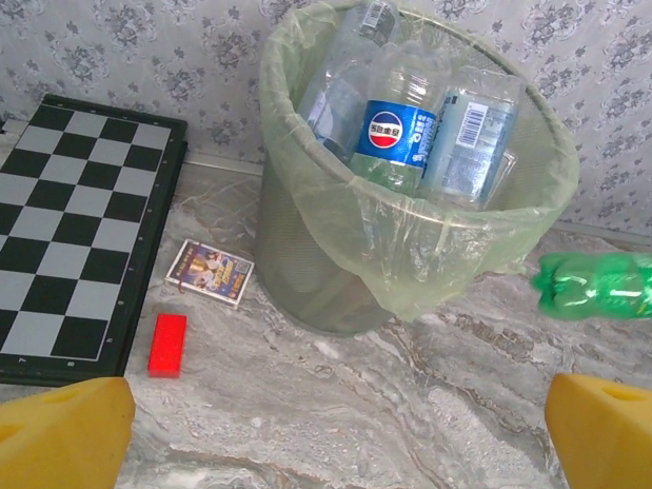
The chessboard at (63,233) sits 18 inches from the camera.
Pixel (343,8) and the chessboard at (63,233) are 15 inches apart.
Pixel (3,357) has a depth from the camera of 15 inches.
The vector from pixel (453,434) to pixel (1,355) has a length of 19 inches.
